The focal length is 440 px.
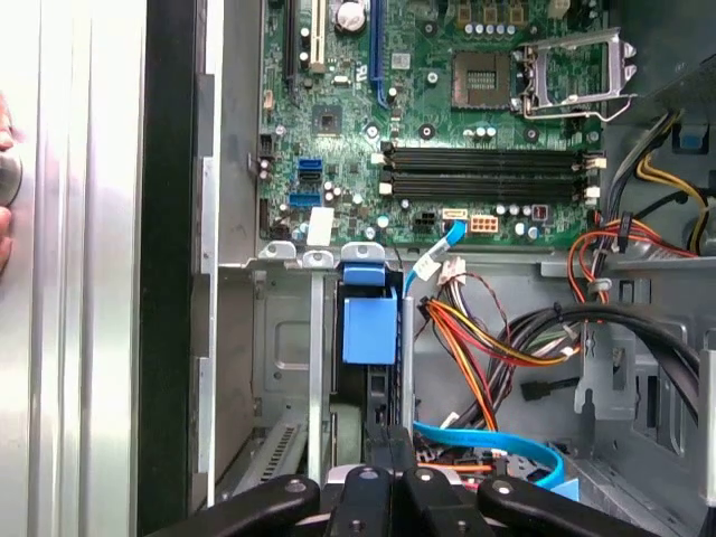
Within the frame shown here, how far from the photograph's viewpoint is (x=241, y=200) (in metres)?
0.29

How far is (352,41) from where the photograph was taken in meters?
0.32

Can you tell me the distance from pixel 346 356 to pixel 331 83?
222mm

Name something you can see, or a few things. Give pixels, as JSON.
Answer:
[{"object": "blue flat cable", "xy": [492, 442]}]

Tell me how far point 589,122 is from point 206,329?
0.29 metres

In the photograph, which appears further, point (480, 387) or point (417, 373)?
point (417, 373)

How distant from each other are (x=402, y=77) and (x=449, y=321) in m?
0.18

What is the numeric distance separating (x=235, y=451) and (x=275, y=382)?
74 millimetres

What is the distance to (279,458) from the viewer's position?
0.26 meters

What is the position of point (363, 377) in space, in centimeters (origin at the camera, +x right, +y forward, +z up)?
(0.2, 18.1, -4.2)

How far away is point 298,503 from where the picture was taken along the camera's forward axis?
3.87 inches

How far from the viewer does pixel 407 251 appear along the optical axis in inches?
12.91

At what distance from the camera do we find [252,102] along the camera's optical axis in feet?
1.00

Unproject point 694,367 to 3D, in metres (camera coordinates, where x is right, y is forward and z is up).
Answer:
(0.163, 0.212, -0.045)

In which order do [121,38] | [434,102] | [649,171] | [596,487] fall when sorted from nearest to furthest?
[596,487] → [649,171] → [434,102] → [121,38]

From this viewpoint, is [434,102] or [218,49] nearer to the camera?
[218,49]

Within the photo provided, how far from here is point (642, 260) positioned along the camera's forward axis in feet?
0.86

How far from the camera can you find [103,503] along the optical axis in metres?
0.34
